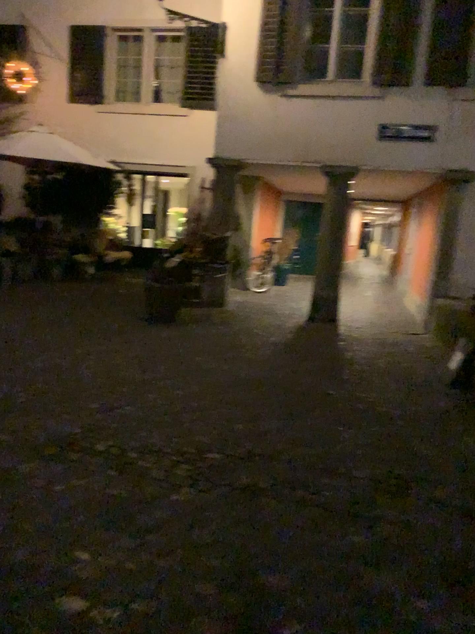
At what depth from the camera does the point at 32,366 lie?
418cm

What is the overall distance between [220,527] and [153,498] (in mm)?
372

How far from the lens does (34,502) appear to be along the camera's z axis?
2.31 m

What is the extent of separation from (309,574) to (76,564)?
35.2 inches

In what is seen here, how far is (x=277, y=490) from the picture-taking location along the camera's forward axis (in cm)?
270

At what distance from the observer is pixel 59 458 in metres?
2.74

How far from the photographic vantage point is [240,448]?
3160mm

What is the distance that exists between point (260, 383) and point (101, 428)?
1657mm

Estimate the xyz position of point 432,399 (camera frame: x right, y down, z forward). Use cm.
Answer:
(172, 78, 458)

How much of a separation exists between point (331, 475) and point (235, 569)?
1066 mm

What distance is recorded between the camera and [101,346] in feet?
16.4

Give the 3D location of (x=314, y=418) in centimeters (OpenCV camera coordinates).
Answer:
(57, 79, 382)

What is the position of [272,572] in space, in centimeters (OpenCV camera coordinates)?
(14, 102, 204)

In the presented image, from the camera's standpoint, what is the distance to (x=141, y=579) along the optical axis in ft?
6.27

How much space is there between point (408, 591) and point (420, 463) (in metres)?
1.32

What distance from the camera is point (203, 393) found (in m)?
4.05

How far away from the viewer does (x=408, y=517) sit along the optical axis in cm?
258
